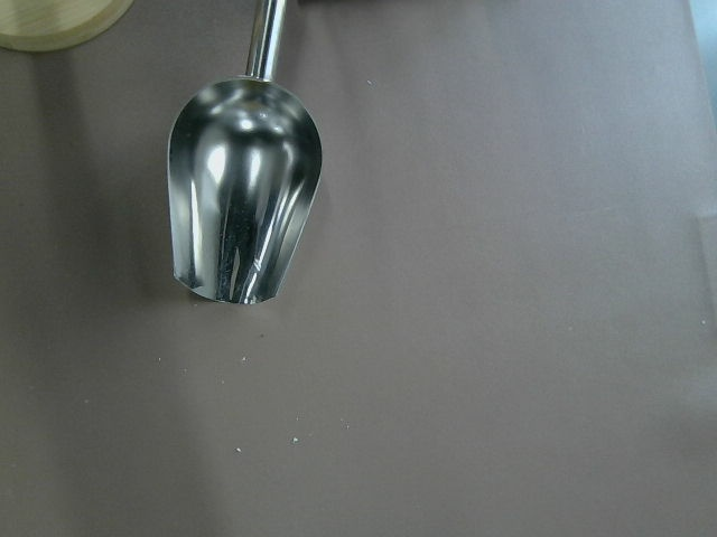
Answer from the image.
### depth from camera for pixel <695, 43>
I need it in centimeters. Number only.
42.4

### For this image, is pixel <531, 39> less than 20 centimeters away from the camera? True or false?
False.

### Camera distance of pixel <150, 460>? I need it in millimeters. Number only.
353

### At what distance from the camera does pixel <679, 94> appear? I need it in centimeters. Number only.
42.0

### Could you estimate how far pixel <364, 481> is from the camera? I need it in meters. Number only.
0.373

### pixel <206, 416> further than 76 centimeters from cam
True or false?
False.

